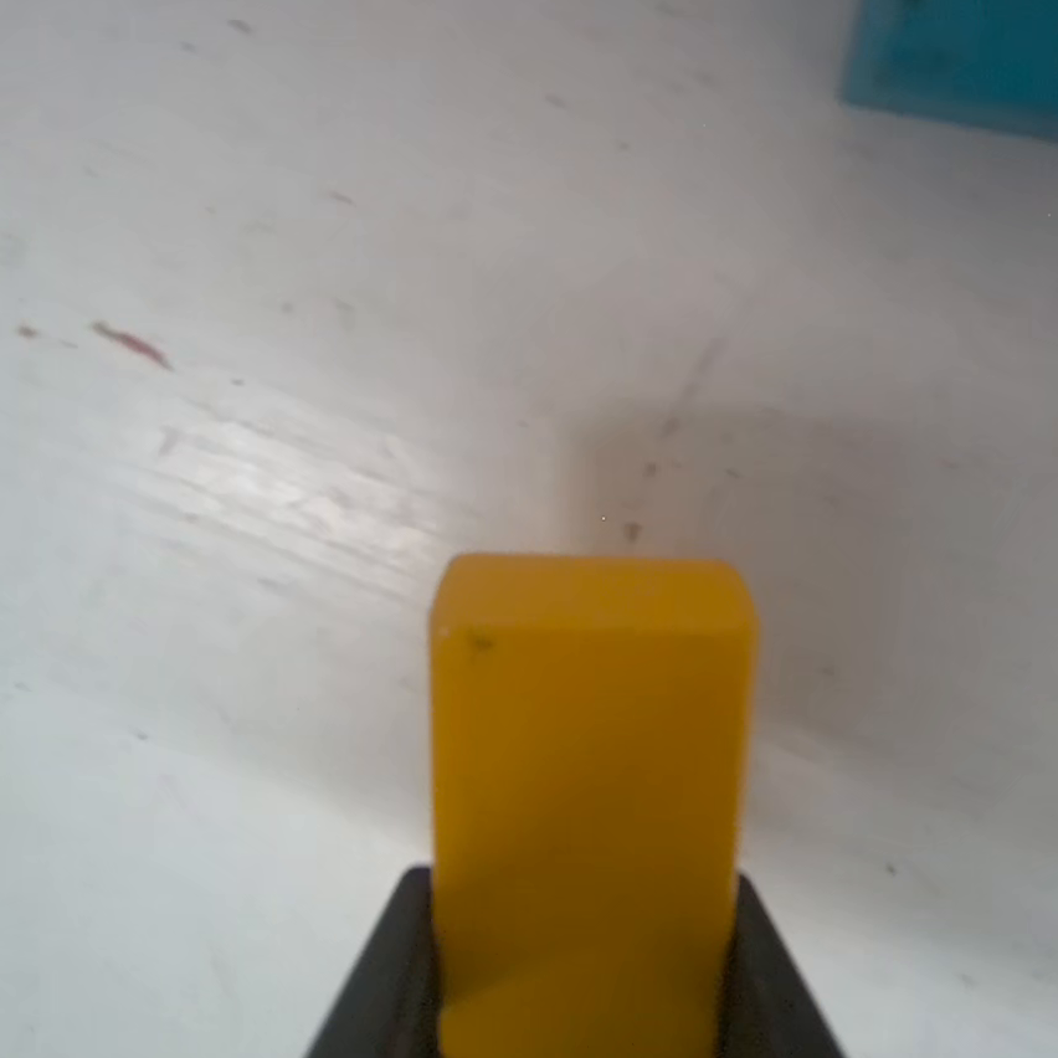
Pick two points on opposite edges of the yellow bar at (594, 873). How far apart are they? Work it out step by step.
True size ≈ 2.8 cm
Edges: (434, 873), (734, 873)
Size in pixels = 734 − 434 = 300 px
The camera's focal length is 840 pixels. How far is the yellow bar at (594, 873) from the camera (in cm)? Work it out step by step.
Depth = focal length × true size ÷ size in pixels = 840 × 2.8 ÷ 300 = 7.8 cm
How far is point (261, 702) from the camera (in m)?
0.115
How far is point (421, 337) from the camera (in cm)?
10.1
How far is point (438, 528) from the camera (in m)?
0.107
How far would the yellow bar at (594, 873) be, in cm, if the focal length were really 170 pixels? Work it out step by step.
Depth = focal length × true size ÷ size in pixels = 170 × 2.8 ÷ 300 = 1.6 cm
